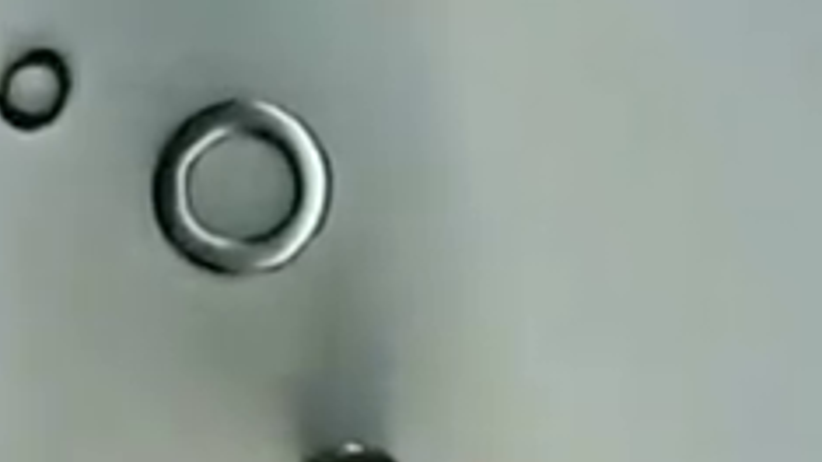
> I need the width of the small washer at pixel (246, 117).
~1.4 in
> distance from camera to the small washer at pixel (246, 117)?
~5.9 in
